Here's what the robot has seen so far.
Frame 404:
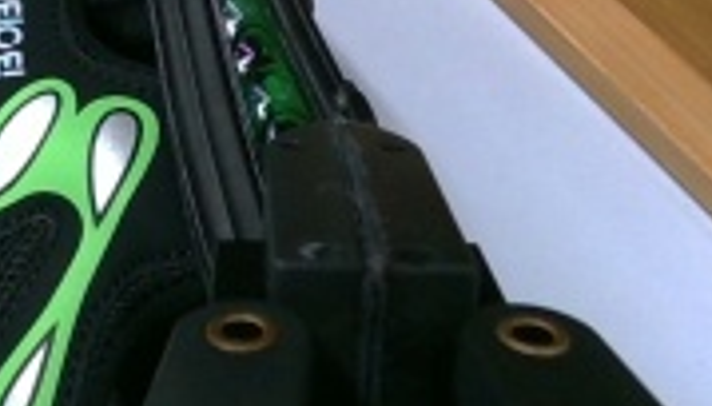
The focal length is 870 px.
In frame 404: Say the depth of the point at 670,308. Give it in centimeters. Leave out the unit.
20.1
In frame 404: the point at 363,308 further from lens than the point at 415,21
No
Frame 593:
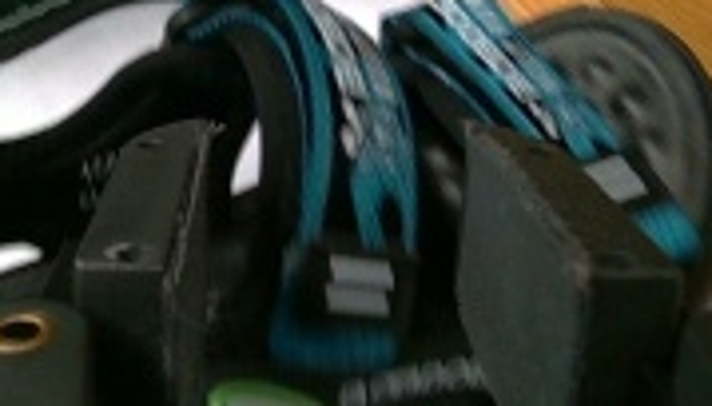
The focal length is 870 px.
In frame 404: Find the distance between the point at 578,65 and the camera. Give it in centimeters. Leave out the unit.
22.1
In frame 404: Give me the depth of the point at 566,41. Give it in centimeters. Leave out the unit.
22.0
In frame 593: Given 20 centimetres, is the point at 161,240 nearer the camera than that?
Yes
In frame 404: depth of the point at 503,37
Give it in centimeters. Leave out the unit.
22.8
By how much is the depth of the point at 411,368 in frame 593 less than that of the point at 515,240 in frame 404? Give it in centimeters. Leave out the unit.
5.8
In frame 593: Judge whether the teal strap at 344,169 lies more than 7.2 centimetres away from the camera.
Yes
